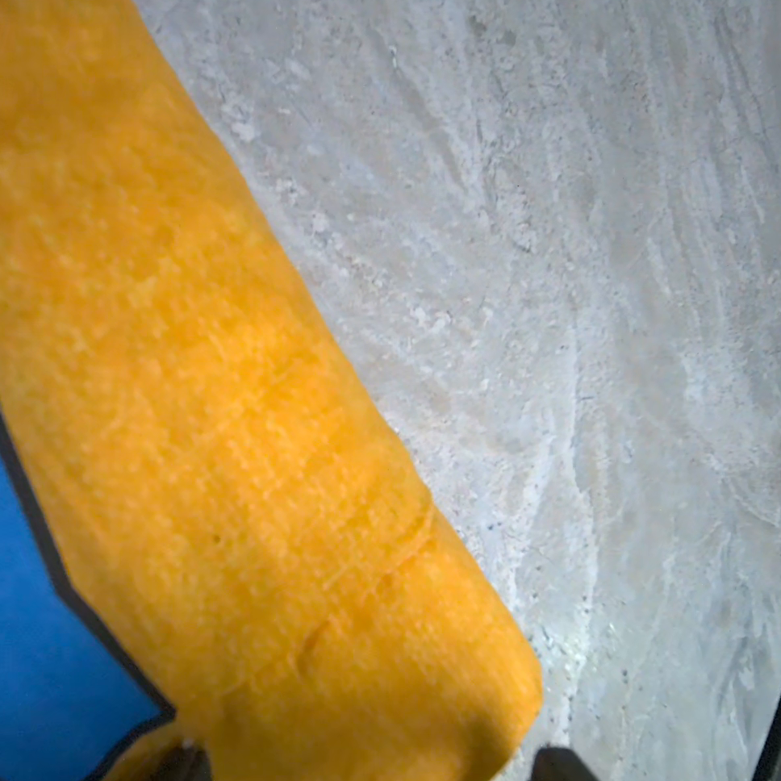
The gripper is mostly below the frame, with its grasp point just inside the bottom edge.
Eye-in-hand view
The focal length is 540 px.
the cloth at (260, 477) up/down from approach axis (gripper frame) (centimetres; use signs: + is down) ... -4.4
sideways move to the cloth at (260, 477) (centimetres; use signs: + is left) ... 1.9
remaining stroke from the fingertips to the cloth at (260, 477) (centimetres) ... 1.9
